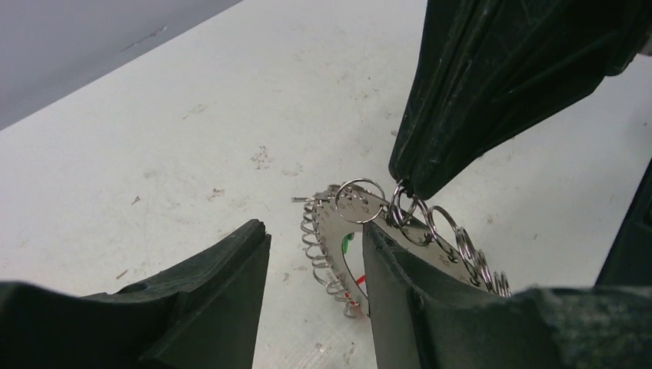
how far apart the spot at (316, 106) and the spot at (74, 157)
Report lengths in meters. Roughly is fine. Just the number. 0.33
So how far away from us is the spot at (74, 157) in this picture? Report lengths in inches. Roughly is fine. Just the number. 17
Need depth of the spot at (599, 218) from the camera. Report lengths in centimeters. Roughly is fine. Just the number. 32
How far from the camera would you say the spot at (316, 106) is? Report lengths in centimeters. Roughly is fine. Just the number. 46
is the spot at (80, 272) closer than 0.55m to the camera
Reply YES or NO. YES.
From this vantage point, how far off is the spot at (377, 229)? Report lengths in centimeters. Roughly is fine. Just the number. 13
